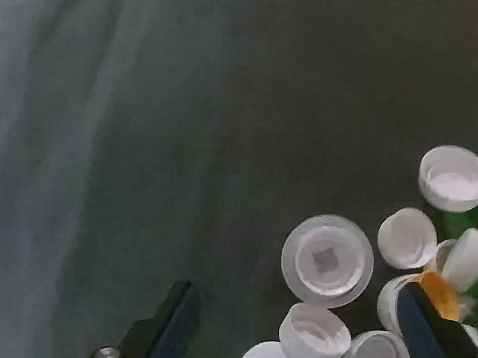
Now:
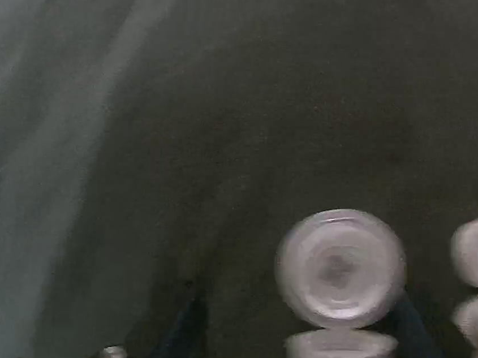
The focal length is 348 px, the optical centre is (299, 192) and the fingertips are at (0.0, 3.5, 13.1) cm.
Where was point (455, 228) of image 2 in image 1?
[384, 219]
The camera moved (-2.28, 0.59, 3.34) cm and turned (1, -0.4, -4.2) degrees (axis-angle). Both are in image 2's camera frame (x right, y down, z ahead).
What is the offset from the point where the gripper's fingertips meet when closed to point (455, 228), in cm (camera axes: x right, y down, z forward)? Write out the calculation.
Match in image 1: (384, 219)
Lens distortion: too large to triangulate
Estimated depth ≈ 13.6 cm
Right of the camera ≈ 6.6 cm
Down from the camera ≈ 1.5 cm
From the fingertips = (right, down, depth) − fingertips = (6.6, 1.5, 13.6) − (0.0, 3.5, 13.1) = (6.6, -2.0, 0.5) cm
Between the fingers? no
